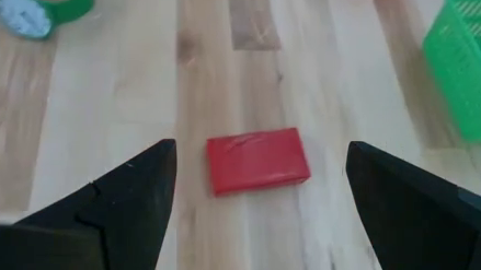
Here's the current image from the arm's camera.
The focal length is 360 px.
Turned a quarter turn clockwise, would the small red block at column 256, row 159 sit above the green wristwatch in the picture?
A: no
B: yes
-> A: no
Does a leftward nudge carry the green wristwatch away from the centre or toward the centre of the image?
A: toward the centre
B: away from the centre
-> B: away from the centre
